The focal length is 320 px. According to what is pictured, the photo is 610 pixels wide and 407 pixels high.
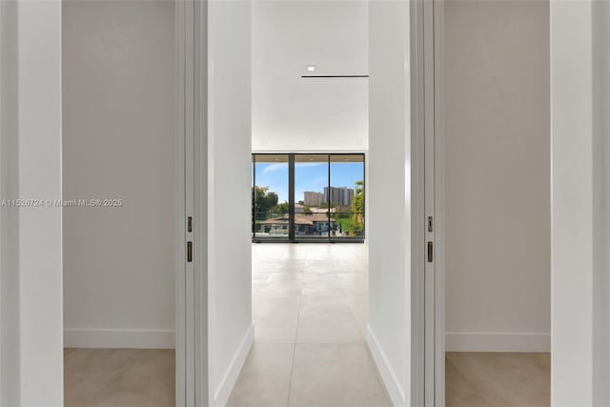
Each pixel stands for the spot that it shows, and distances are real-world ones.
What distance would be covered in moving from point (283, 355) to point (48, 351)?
1993 mm

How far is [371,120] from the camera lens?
94.3 inches

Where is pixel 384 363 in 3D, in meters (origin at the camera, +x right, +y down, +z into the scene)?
(0.45, 0.90, 1.83)

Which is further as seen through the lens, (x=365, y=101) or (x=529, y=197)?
(x=365, y=101)

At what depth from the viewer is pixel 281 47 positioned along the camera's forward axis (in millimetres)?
3217

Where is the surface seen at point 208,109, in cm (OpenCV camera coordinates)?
(-41, -40, 137)

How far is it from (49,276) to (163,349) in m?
2.31

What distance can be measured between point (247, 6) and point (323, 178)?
295 inches

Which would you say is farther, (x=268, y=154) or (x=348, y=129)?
(x=268, y=154)

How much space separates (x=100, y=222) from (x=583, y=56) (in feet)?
9.10

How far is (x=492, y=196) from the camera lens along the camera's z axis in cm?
237

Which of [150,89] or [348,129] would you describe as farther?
[348,129]

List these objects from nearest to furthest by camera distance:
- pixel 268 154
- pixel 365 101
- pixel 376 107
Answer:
pixel 376 107 < pixel 365 101 < pixel 268 154

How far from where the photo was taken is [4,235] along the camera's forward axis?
1.05 feet

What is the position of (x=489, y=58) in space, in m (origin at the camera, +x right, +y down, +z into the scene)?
(1.34, -1.06, 2.37)

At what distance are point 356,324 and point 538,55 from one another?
2462 millimetres

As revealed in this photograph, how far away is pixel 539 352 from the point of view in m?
2.30

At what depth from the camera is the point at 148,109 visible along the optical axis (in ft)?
7.95

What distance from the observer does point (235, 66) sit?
197cm

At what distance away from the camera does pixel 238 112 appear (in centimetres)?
206

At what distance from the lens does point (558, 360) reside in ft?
1.32

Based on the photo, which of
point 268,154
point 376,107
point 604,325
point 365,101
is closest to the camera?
point 604,325

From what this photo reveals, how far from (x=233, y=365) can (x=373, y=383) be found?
30.8 inches
